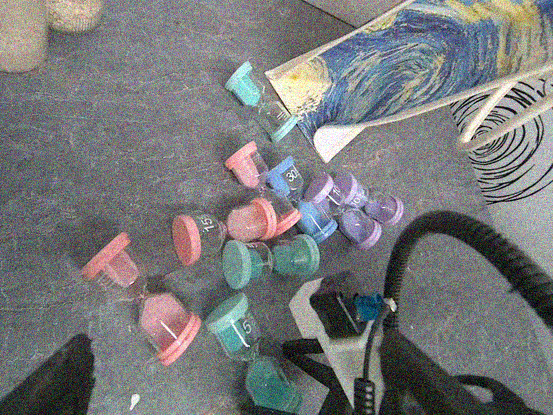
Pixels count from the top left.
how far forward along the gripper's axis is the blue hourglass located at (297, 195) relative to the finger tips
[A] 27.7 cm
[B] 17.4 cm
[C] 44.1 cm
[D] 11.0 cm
A
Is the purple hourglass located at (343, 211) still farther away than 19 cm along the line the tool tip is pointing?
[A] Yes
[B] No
A
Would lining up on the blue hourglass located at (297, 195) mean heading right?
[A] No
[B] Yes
B
